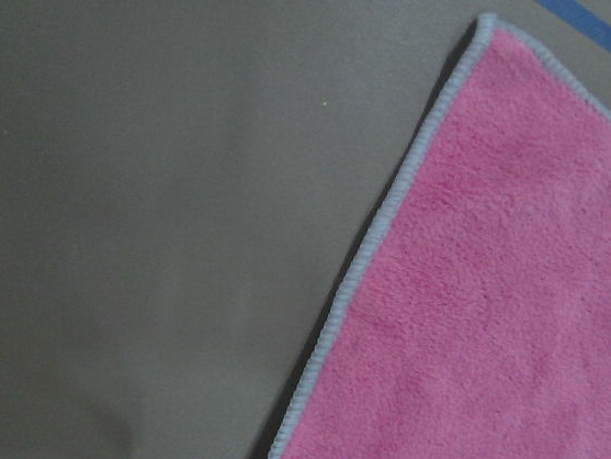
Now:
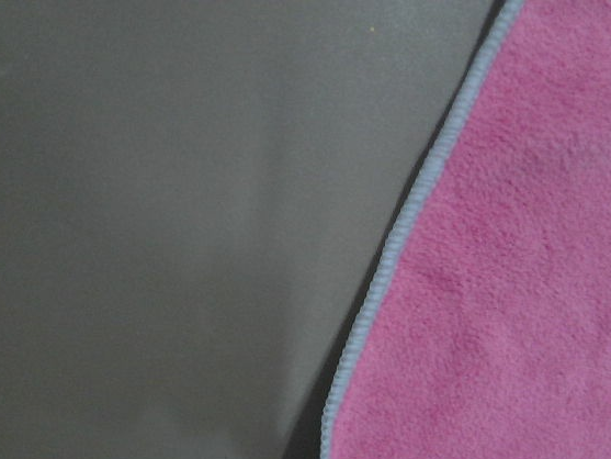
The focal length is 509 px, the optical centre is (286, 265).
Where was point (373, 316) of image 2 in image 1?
[323, 361]
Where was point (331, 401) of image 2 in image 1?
[279, 439]
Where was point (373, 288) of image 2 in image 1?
[323, 335]
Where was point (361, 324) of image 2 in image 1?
[311, 369]
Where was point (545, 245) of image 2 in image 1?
[484, 296]
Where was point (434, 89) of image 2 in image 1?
[382, 155]
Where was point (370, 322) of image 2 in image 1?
[319, 366]
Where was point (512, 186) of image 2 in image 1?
[453, 242]
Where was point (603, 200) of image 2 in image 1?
[539, 254]
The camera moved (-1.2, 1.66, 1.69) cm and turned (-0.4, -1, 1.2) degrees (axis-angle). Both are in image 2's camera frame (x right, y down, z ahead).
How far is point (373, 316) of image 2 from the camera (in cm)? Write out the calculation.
In image 1: (323, 361)
Lens distortion: small
Without the rotation = (323, 361) rotated by (0.4, 1, -1.2) degrees = (334, 357)
Shift in y = 357 − 316 = 41 px
Pixels from centre = 357 − 265 = 92 px
Depth = (focal length × move down − pixels from centre × move ahead) ÷ shift = (509 × 1.66 − 92 × 1.69) ÷ 41 = (844.94 − 155.48) ÷ 41 = 689.46 ÷ 41 = 16.8 cm
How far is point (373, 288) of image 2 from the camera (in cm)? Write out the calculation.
In image 1: (323, 335)
Lens distortion: small
Without the rotation = (323, 335) rotated by (0.4, 1, -1.2) degrees = (333, 331)
Shift in y = 331 − 288 = 43 px
Pixels from centre = 331 − 265 = 66 px
Depth = (focal length × move down − pixels from centre × move ahead) ÷ shift = (509 × 1.66 − 66 × 1.69) ÷ 43 = (844.94 − 111.54) ÷ 43 = 733.4 ÷ 43 = 17.1 cm
